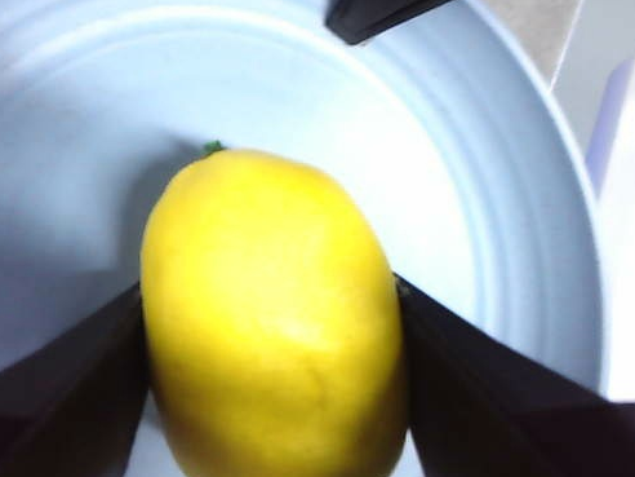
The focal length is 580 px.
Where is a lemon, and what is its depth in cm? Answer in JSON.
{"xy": [271, 303], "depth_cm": 9.9}
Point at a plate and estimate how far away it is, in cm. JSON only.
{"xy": [53, 51], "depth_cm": 17.5}
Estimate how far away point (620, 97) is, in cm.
30.9
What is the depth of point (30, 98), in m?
0.17
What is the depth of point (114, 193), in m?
0.18
